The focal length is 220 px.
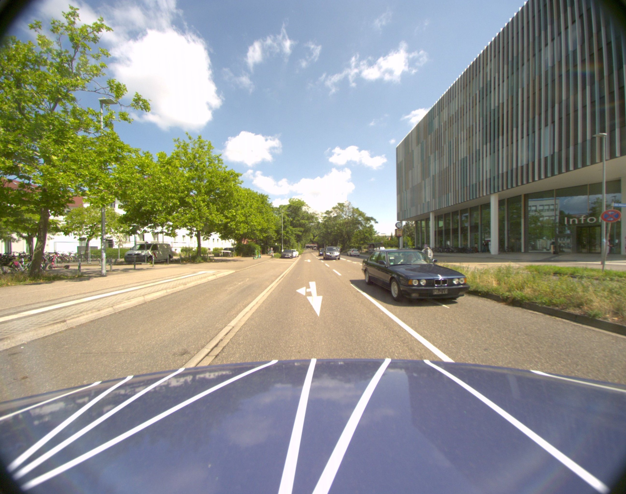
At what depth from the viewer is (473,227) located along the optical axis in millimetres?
38268

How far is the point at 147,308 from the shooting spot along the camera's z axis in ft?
20.1

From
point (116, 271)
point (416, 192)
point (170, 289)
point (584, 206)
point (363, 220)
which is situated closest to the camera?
point (170, 289)

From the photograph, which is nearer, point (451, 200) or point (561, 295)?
point (561, 295)

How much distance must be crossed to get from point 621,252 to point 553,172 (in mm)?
10912

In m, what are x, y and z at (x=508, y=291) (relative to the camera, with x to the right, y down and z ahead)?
(5.03, 1.09, 5.70)

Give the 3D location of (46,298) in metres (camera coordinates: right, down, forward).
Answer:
(-7.91, 1.43, 6.49)

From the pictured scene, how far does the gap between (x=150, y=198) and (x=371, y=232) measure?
61.2 metres

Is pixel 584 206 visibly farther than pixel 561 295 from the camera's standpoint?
Yes

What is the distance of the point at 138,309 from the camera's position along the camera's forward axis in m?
5.97

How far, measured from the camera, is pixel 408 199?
52346mm

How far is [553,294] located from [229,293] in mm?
9044

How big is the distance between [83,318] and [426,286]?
26.2 ft

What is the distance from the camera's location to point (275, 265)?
2061 cm

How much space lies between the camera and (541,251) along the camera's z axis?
2796 centimetres

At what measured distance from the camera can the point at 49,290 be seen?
300 inches

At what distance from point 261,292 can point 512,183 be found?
3243 centimetres

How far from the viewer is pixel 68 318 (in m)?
4.68

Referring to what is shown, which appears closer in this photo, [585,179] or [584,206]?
[585,179]

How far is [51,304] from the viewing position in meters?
5.84

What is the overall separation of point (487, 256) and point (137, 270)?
3584 centimetres

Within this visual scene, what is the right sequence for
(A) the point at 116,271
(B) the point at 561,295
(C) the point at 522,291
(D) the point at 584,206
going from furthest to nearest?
(D) the point at 584,206 > (A) the point at 116,271 > (C) the point at 522,291 > (B) the point at 561,295

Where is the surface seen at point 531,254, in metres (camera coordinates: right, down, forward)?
(26.07, 0.66, 26.40)
